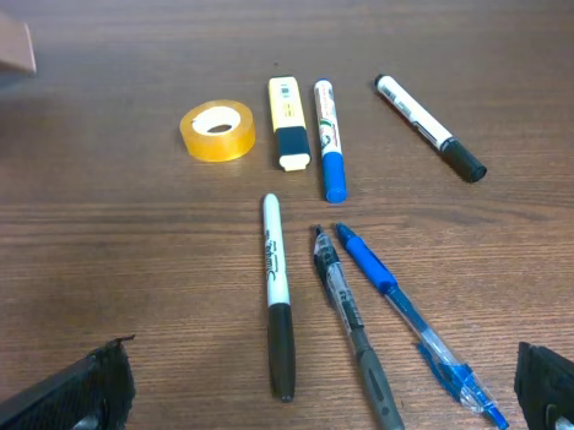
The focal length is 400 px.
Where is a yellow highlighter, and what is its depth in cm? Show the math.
Position in the image: (283, 86)
Endpoints: (274, 125), (303, 121)
Size in the image = sqrt((303 - 274)**2 + (125 - 121)**2) = 29 px
True size ~ 2.3 cm
Depth = focal length * true size / size in the image = 400 * 2.3 / 29 = 31.7 cm
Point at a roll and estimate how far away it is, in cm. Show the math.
Position in the image: (217, 124)
Endpoints: (180, 131), (254, 131)
Size in the image = 254 - 180 = 74 px
True size ~ 5.5 cm
Depth = focal length * true size / size in the image = 400 * 5.5 / 74 = 29.7 cm
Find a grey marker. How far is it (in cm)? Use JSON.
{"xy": [326, 259], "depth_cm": 23.9}
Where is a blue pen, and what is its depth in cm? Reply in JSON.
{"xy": [451, 371], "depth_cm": 19.9}
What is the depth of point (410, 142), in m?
0.323
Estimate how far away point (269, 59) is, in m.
0.402
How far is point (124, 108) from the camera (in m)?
0.346
